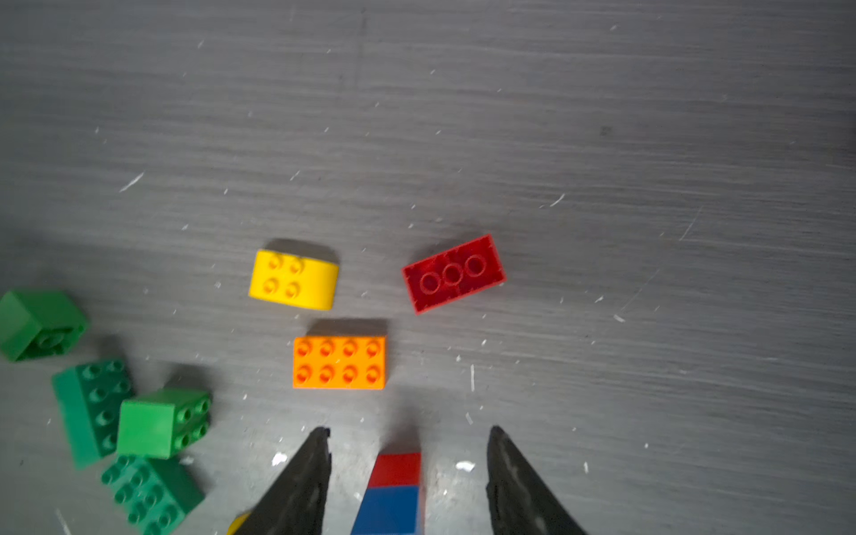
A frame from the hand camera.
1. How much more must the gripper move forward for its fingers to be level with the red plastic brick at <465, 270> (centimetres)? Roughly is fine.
Approximately 11 centimetres.
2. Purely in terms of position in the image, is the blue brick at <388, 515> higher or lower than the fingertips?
The blue brick at <388, 515> is lower in the image.
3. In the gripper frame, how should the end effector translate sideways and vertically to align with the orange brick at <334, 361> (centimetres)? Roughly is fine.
It's 5 centimetres left and 5 centimetres down in the gripper's frame.
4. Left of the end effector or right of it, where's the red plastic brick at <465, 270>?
Right, that's it.
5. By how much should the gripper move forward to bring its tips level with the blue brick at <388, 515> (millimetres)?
21 millimetres ahead.
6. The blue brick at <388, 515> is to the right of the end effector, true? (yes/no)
No
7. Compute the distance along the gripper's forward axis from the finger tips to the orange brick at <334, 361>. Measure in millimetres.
The orange brick at <334, 361>: 90 millimetres.
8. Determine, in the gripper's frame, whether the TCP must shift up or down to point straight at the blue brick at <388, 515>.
In the tool frame, the vertical direction toward the blue brick at <388, 515> is down.
